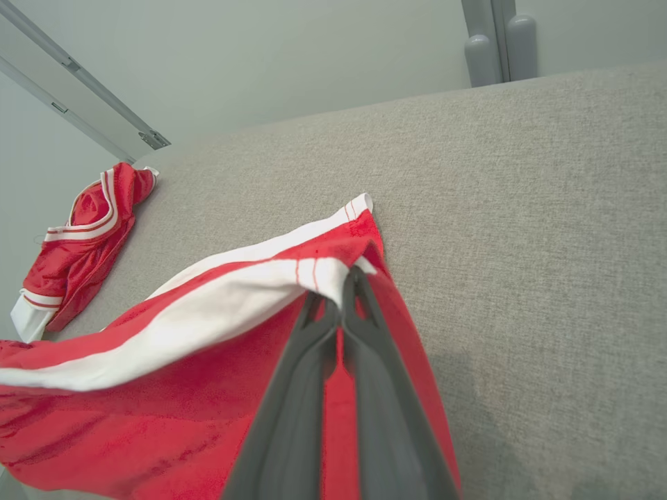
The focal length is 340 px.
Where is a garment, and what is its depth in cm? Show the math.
Pixel: (81, 244)
Edge pixels: (47, 232), (111, 266)
Span in pixels = √((111 - 47)² + (266 - 232)²) = 72 px
Actual span ≈ 8.2 cm
Distance from the camera = focal length · actual span / span in pixels = 340 · 8.2 / 72 = 38.7 cm
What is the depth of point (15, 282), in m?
0.83
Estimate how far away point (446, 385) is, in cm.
16.6
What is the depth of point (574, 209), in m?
0.18
